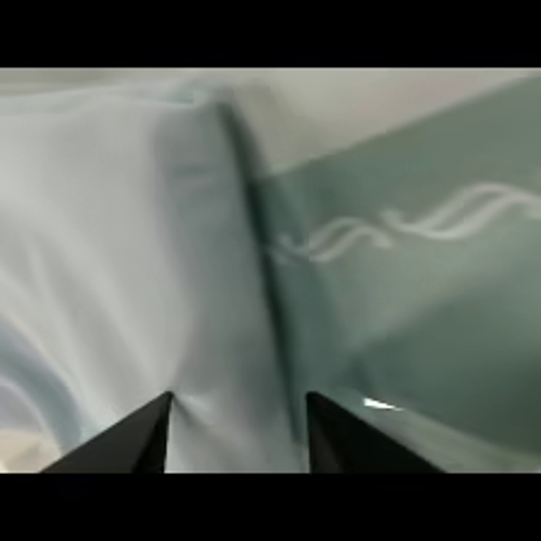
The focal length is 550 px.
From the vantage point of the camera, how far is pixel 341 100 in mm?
112

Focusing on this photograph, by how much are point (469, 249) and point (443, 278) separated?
10 mm

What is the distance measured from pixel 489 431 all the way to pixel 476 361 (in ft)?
0.07

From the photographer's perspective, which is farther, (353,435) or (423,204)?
(353,435)

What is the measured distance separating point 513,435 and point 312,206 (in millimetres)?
70

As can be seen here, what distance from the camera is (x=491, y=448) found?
13.2cm

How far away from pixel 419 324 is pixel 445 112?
50mm

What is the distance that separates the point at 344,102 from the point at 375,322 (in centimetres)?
5.4

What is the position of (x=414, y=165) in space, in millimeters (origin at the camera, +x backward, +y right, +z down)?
(-108, 35, -26)

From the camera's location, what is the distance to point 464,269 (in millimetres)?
113

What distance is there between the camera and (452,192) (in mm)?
106

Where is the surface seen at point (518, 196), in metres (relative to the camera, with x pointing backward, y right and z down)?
(-0.097, 0.050, -0.018)

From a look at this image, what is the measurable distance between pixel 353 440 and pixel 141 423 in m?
0.06

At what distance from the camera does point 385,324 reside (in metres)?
0.14

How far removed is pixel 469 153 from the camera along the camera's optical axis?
9.9 cm

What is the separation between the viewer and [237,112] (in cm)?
13.4

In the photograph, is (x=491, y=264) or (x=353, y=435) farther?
(x=353, y=435)

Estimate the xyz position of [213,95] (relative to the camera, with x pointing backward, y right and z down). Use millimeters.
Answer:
(-137, -5, -51)

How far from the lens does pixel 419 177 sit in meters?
0.11

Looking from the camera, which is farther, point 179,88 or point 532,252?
point 179,88

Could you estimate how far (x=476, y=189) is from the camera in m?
0.10
